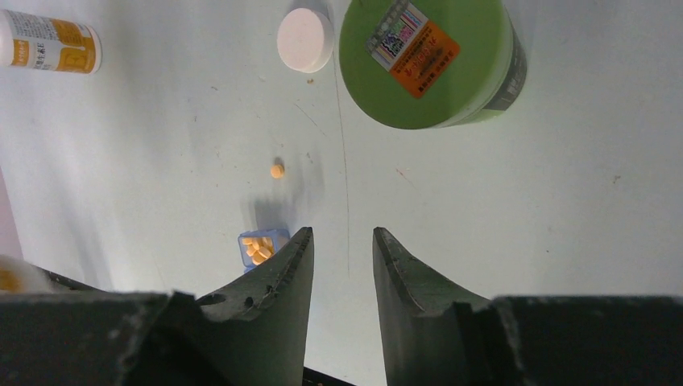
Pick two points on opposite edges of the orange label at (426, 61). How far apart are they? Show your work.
Actual span ≈ 1.3 cm
Opposite edges: (408, 46), (442, 74)
Apparent span = √((442 − 408)² + (74 − 46)²) = 44 px
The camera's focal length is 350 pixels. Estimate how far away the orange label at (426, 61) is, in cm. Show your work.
Depth = focal length × actual span ÷ apparent span = 350 × 1.3 ÷ 44 = 10.3 cm
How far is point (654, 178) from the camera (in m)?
0.16
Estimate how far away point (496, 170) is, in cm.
19.2
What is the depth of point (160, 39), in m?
0.31
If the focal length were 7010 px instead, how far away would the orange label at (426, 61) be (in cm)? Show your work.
Depth = focal length × actual span ÷ apparent span = 7010 × 1.3 ÷ 44 = 207.1 cm
